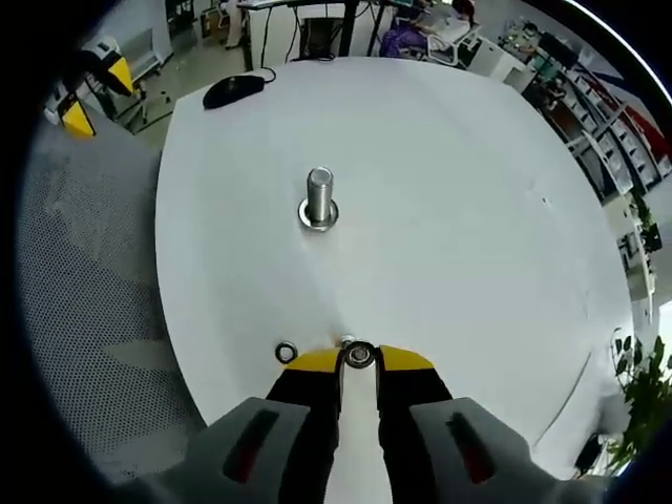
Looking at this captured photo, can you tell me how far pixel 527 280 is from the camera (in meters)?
0.232

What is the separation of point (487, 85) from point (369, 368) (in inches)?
34.11

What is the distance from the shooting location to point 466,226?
0.796 ft

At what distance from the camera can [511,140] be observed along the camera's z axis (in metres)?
0.357

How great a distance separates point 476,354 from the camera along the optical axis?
19.1cm

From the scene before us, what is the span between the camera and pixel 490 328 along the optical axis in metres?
0.203

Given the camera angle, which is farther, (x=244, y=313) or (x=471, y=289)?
(x=471, y=289)

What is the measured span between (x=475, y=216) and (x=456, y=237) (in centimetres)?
5.0

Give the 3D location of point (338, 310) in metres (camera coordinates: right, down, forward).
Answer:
(-0.011, 0.052, 0.190)

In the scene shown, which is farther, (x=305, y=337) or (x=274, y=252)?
(x=274, y=252)

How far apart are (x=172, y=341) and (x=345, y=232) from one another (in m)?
0.211

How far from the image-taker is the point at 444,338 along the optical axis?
0.634ft

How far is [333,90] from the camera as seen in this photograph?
305mm

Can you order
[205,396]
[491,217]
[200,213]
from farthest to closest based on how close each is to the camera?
[491,217] → [200,213] → [205,396]

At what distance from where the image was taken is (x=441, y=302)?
20.5cm

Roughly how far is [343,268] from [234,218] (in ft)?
0.404

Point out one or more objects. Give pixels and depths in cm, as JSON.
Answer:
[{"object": "small metal washer", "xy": [359, 355], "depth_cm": 12.5}, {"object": "black mouse", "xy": [233, 91], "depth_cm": 26.2}, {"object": "threaded stud", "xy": [318, 200], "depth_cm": 17.1}, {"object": "table", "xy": [473, 210], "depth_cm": 25.3}]

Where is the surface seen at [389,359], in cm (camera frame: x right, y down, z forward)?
(1.8, 5.2, 9.6)
